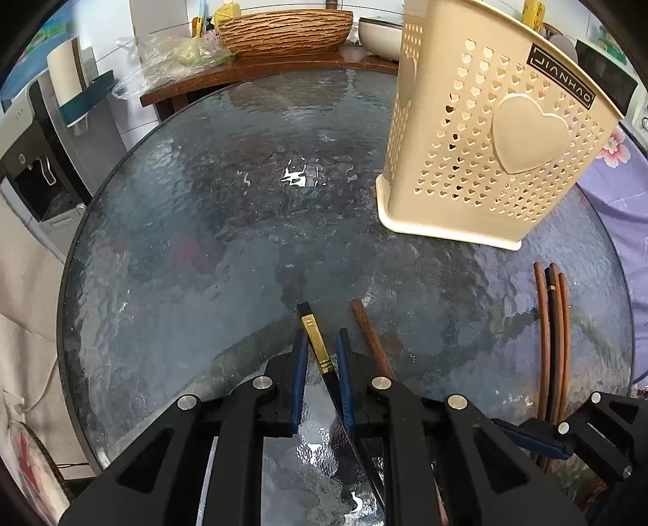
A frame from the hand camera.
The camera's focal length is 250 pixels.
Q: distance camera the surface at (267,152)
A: 21.8 cm.
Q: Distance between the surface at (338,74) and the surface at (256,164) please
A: 34.6 cm.
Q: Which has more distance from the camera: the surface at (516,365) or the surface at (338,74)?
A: The surface at (338,74).
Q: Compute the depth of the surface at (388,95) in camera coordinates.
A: 31.8 cm.
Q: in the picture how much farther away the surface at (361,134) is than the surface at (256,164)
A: 3.2 cm.
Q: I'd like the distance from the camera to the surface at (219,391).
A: 11.6 cm.
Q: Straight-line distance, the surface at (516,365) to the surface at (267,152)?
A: 27.7 cm.
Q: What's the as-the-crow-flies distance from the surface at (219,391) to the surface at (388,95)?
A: 43.6 cm.
